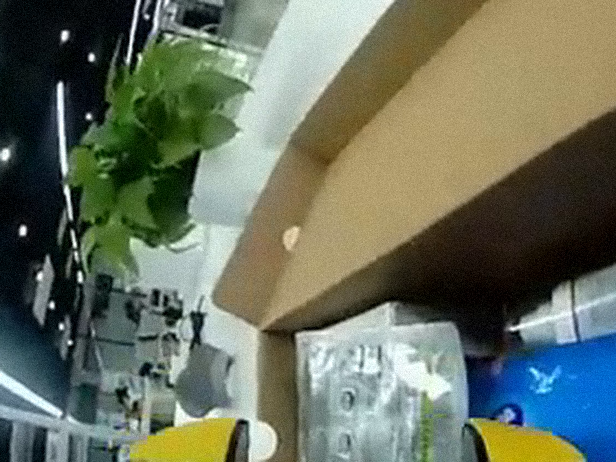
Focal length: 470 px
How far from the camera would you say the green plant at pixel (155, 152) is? 59.3 cm
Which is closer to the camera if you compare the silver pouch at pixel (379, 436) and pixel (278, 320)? The silver pouch at pixel (379, 436)
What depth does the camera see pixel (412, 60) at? 26.1 cm
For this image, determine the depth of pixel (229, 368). 75.8 cm
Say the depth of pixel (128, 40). 545.4 cm
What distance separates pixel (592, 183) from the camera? 10.9 cm
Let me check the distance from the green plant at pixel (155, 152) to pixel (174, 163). 3.2 cm
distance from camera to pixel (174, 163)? 59.8 cm
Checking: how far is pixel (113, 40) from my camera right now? 536.6 cm
